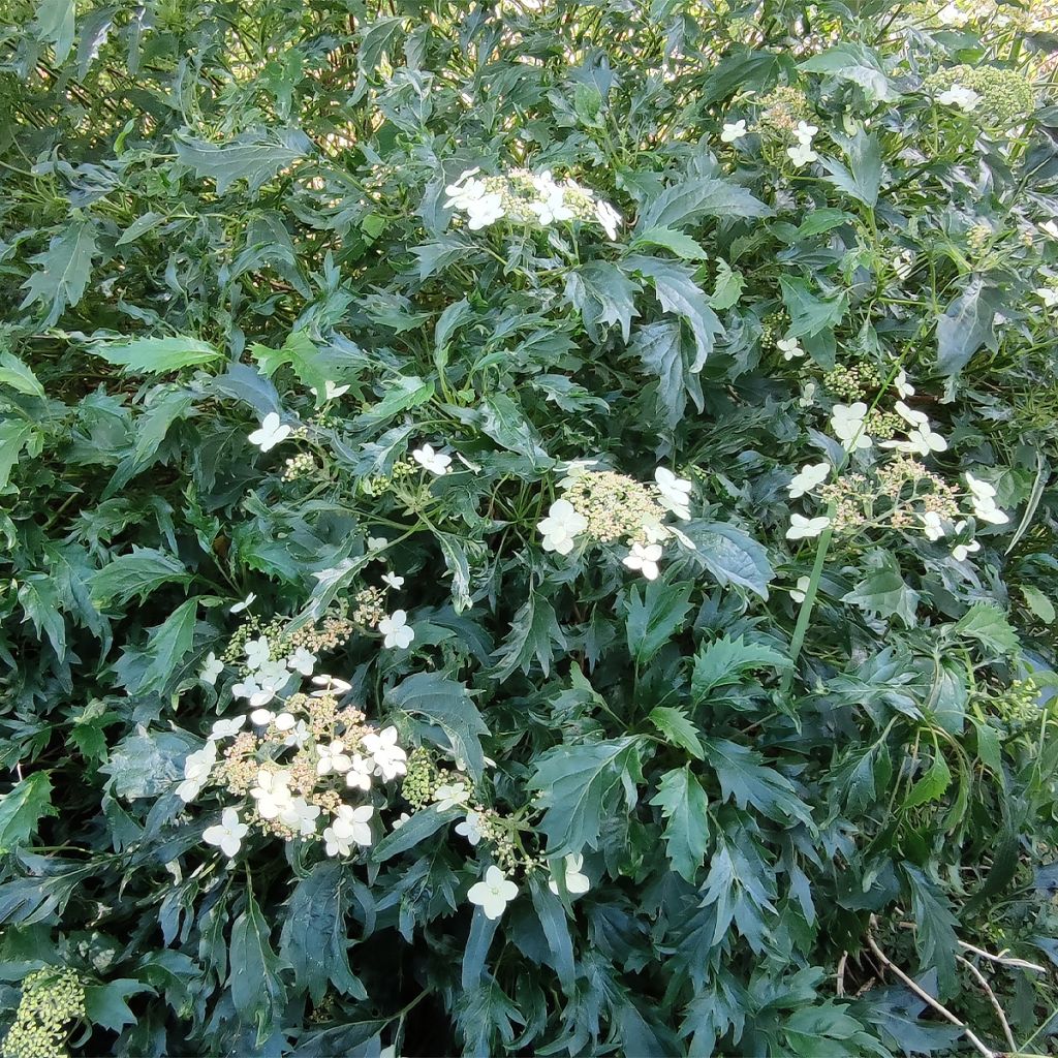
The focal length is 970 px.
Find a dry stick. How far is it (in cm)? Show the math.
Position in the image: (1003, 959)
Opposite edges: (959, 944), (1047, 971)
Span in the image = sqrt((1047 - 959)**2 + (971 - 944)**2) = 92 px
Actual span ~ 7.8 cm
Depth = focal length * actual span / span in the image = 970 * 7.8 / 92 = 82.2 cm
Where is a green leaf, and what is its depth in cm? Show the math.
Position in the image: (255, 972)
Opposite edges: (247, 890), (263, 1040)
Span in the image = sqrt((263 - 247)**2 + (1040 - 890)**2) = 151 px
Actual span ~ 11.2 cm
Depth = focal length * actual span / span in the image = 970 * 11.2 / 151 = 71.9 cm
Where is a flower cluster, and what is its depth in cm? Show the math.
Position in the image: (527, 200)
Opposite edges: (444, 189), (618, 213)
Span in the image = sqrt((618 - 444)**2 + (213 - 189)**2) = 176 px
Actual span ~ 12.9 cm
Depth = focal length * actual span / span in the image = 970 * 12.9 / 176 = 71.1 cm
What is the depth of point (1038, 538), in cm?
96.7
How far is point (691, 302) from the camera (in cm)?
75.2
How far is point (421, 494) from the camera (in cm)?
72.6
